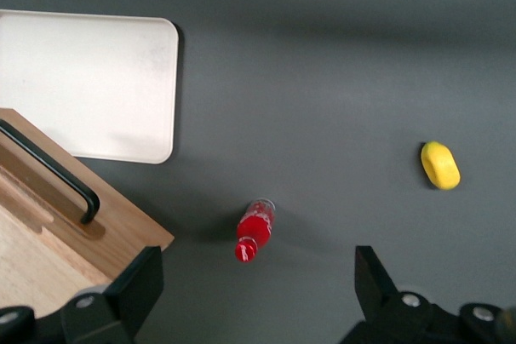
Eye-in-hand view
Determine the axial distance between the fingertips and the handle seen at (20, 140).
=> 19.4 centimeters
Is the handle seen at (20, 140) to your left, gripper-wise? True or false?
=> True
